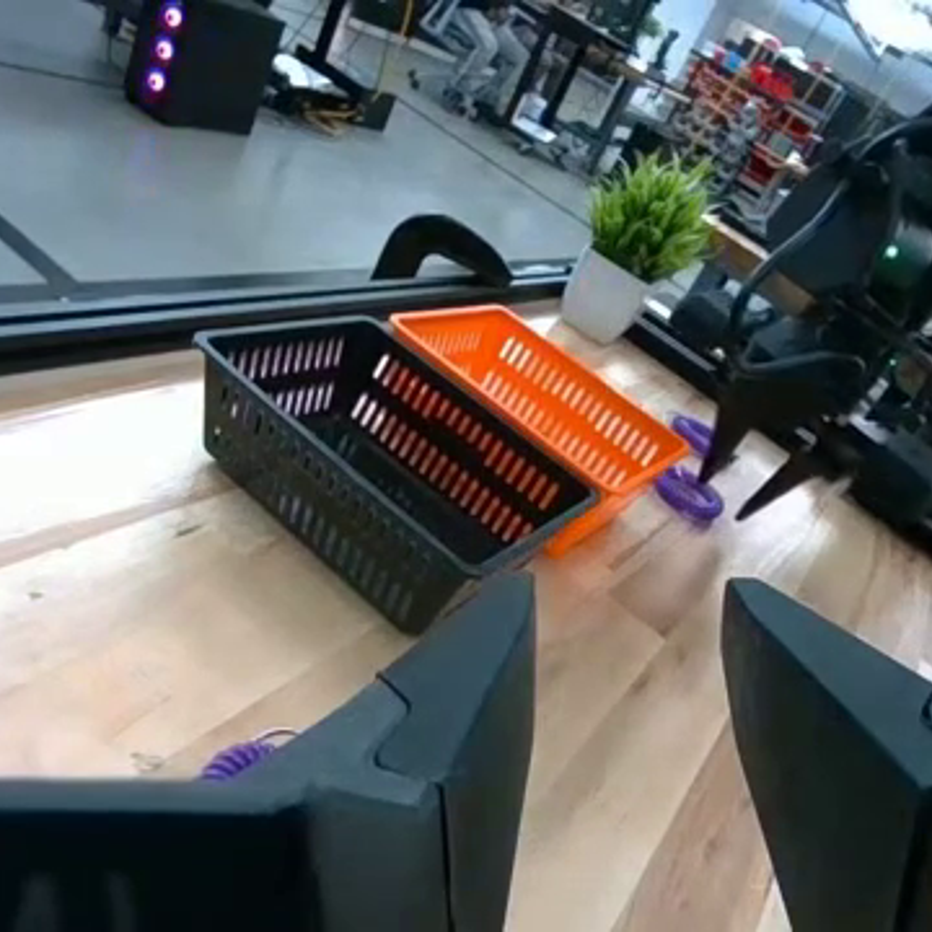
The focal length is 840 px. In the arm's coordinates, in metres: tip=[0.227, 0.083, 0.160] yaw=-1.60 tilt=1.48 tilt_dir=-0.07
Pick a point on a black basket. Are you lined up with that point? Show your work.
Black basket: pixel (451, 488)
Going straight down, the gripper lands: below the image
Offset right in the image ≈ -0.007 m
Offset up in the image ≈ 0.285 m
Image right, in the arm's axes = (cos(yaw), sin(yaw)) = (cos(-1.60), sin(-1.60)) = (-0.029, -1.000)
Image up, in the arm's axes = (-sin(yaw), cos(yaw)) = (1.000, -0.029)
Move = offset right × image right + offset up × image up = -0.007 × (-0.029, -1.000) + 0.285 × (1.000, -0.029) = (0.285, -0.001) m
Goal = tip + move = (0.227, 0.083) + (0.285, -0.001) = (0.512, 0.082) m
Distance to move = √(0.285² + (-0.001)²) = 0.285 m
Lined up (within 0.02 m)? 0.285 ≥ 0.02, so no
